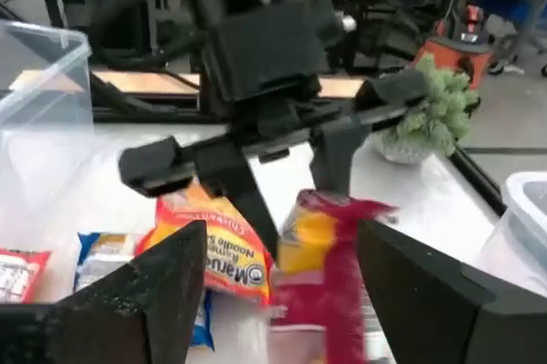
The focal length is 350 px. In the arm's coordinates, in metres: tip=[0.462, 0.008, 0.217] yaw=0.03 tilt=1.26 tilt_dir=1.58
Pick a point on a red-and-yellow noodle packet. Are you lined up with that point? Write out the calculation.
Red-and-yellow noodle packet: pixel (239, 258)
Spot straight below the gripper: below the image
Error right in the image ≈ -0.006 m
Error up in the image ≈ 0.125 m
Image right, in the arm's axes = (cos(yaw), sin(yaw)) = (cos(0.03), sin(0.03)) = (1.000, 0.030)
Image up, in the arm's axes = (-sin(yaw), cos(yaw)) = (-0.030, 1.000)
Move = error right × image right + error up × image up = -0.006 × (1.000, 0.030) + 0.125 × (-0.030, 1.000) = (-0.010, 0.125) m
New position = tip + move = (0.462, 0.008) + (-0.010, 0.125) = (0.452, 0.133) m
Length of the move = √((-0.010)² + 0.125²) = 0.125 m
Lined up (within 0.02 m)? 0.125 ≥ 0.02, so no
